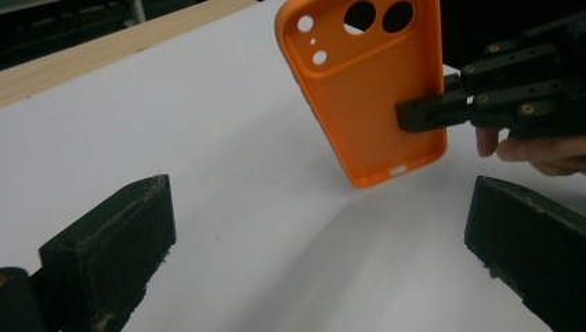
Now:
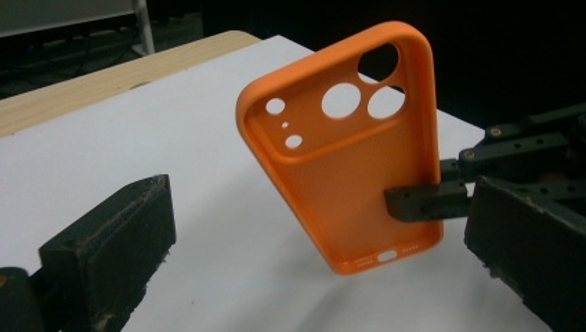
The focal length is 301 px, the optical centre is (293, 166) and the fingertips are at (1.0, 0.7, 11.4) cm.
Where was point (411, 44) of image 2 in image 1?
out of view
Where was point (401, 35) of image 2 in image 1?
out of view
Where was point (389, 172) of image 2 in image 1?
[399, 85]
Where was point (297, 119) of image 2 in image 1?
[323, 36]
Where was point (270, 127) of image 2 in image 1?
[300, 44]
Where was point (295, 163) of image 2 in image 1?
[320, 79]
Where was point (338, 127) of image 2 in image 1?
[357, 42]
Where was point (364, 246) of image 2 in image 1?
[379, 161]
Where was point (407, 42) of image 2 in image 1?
out of view
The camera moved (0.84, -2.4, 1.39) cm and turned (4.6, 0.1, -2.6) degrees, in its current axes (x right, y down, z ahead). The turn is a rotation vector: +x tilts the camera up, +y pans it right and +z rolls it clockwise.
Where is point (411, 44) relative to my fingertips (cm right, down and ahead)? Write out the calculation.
Same point in image 1: out of view, so can't triangulate
Estimated depth ≈ 10.8 cm
Right of the camera = (x − centre x) × depth ÷ focal length = (411 − 293) × 10.8 ÷ 301 = 4.2 cm
Down from the camera = (y − centre y) × depth ÷ focal length = (44 − 166) × 10.8 ÷ 301 = -4.4 cm
Offset = (right, down, depth) − fingertips = (4.2, -4.4, 10.8) − (1.0, 0.7, 11.4) = (3.2, -5.1, -0.6) cm
Between the fingers? no
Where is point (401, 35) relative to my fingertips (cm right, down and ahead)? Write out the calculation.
Same point in image 1: out of view, so can't triangulate
Estimated depth ≈ 10.5 cm
Right of the camera = (x − centre x) × depth ÷ focal length = (401 − 293) × 10.5 ÷ 301 = 3.8 cm
Down from the camera = (y − centre y) × depth ÷ focal length = (35 − 166) × 10.5 ÷ 301 = -4.6 cm
Offset = (right, down, depth) − fingertips = (3.8, -4.6, 10.5) − (1.0, 0.7, 11.4) = (2.8, -5.3, -0.9) cm
Between the fingers? no
